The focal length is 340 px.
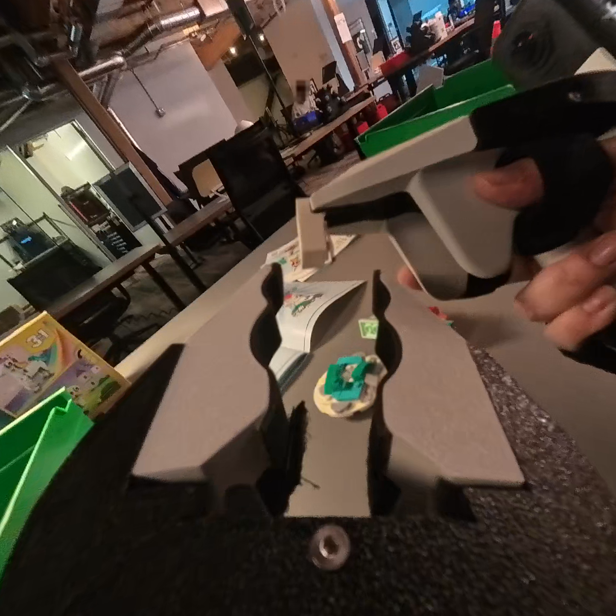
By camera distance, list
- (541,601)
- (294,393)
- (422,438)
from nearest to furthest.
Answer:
1. (541,601)
2. (422,438)
3. (294,393)

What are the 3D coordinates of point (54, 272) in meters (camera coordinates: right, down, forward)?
(-1.965, -0.280, 2.813)

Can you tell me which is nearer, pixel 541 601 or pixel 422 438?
pixel 541 601

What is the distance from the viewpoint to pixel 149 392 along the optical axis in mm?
81

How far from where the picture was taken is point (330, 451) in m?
0.236

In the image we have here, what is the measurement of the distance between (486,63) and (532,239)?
58.2 centimetres

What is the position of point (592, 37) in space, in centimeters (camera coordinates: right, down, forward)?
(13.4, -12.7, 15.3)

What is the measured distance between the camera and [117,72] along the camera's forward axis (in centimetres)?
496.0

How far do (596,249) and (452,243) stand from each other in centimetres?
5.6

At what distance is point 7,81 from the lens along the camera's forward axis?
4.300 m

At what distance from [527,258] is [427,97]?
2.013 ft

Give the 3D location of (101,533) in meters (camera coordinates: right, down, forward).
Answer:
(-0.032, 0.036, 0.056)

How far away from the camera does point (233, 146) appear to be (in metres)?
2.029

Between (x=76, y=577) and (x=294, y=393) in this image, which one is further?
(x=294, y=393)

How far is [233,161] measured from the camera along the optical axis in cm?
205.9

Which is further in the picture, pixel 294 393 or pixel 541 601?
pixel 294 393

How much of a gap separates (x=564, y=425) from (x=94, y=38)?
5.598 metres

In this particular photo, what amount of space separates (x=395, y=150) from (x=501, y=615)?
13.1cm

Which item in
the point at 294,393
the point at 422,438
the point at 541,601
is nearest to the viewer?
the point at 541,601

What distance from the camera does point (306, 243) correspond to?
0.133m

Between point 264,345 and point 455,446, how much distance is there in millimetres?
56

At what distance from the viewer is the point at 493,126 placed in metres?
0.118

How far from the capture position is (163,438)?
70mm
